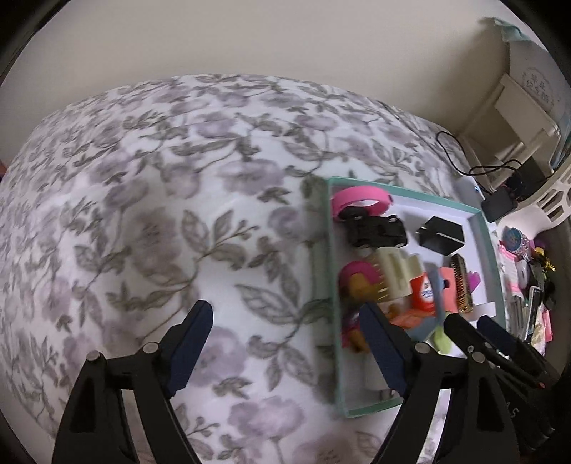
### how far the tray seen at <334, 285> from the charger cube seen at <440, 235>
(Unit: centimetres) Number only.
15.2

### Which has the larger depth value, the tray seen at <334, 285> or the floral bedspread seen at <160, 213>?
floral bedspread

### How far does the camera sit from the charger cube seen at <440, 235> in centimetres? Number only.
21.0

### I want to know how far the surface at <414, 133> is from the camera. (Unit: centimetres) Number only.
35.4

### How much distance lies between the surface at <139, 272> and the floral bedspread seen at <160, 213>, point to point in centimetres? Number only.
6.8

### Which of these is closer to the viewer: the surface at <235, 339> or the surface at <363, 125>?
surface at <235, 339>

### Guess how far the surface at <278, 375> is from the lens. (Unit: centimetres) Number only.
16.9

